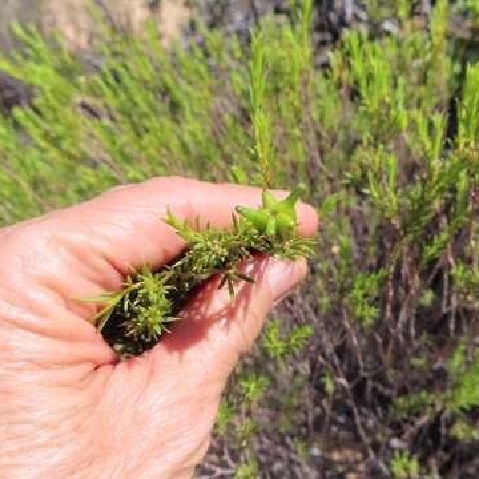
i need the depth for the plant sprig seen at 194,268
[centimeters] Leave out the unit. 24.6
